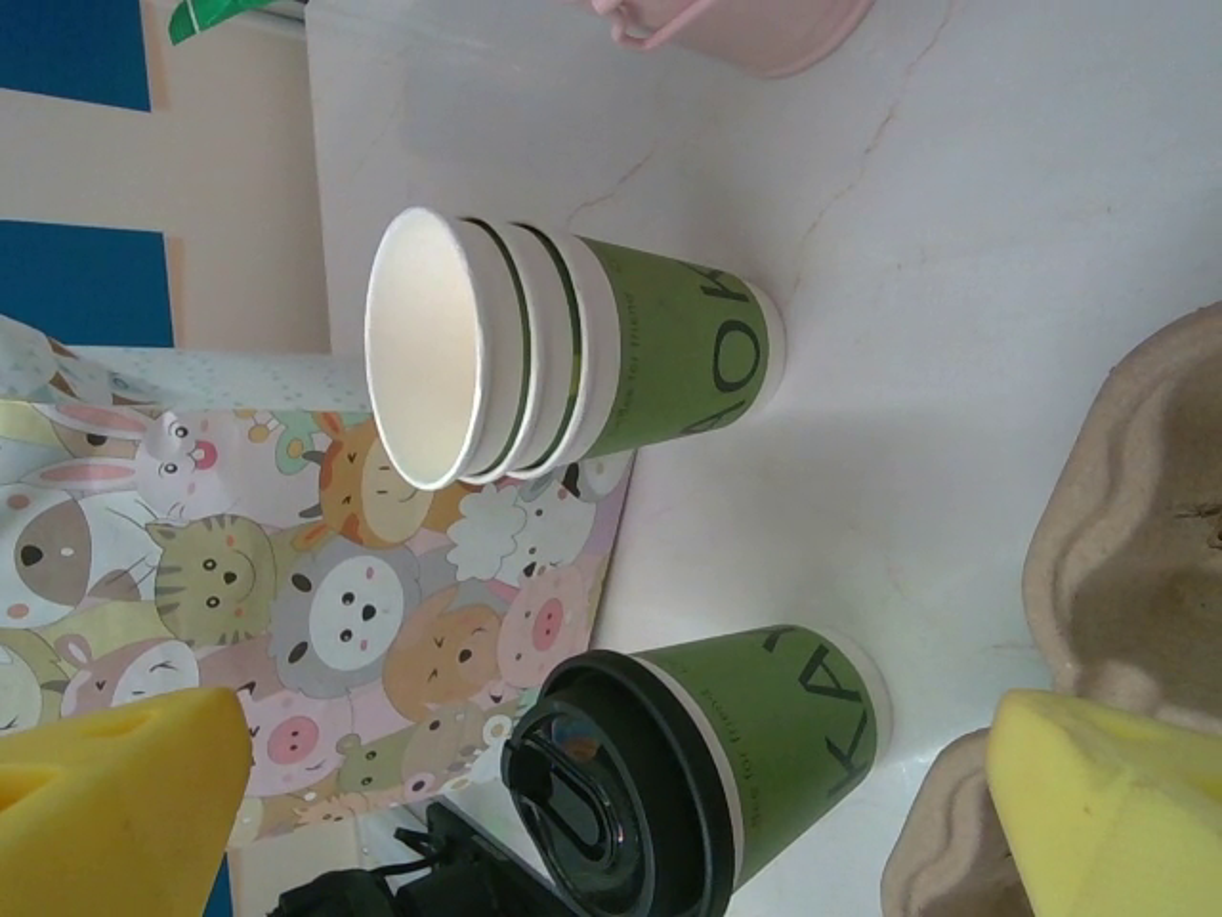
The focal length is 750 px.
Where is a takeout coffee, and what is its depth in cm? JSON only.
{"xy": [709, 765], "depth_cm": 20.4}
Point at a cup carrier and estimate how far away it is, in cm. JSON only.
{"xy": [1146, 518], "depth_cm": 16.5}
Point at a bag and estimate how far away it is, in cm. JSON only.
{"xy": [380, 595], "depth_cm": 31.1}
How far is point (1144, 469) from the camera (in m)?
0.162
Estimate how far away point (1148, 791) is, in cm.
6.8
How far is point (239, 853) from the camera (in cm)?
72.4
